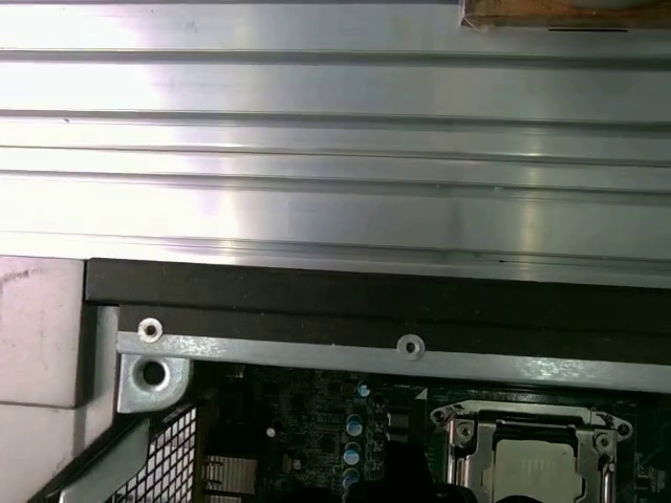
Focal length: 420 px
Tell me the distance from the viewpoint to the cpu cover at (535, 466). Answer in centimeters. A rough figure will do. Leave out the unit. 21
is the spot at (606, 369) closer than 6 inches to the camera Yep
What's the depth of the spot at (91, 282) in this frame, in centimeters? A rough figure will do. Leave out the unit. 8
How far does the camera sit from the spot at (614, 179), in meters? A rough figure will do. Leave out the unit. 0.25
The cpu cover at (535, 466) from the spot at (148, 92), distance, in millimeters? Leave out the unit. 305
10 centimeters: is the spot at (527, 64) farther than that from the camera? Yep
